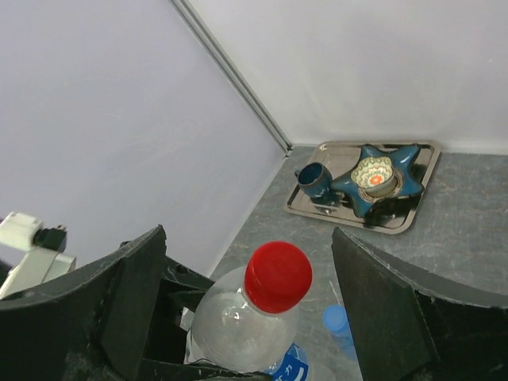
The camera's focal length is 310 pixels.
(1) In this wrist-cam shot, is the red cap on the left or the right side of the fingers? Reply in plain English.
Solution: Right, I think.
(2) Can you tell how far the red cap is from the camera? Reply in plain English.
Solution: It's 14.5 cm away.
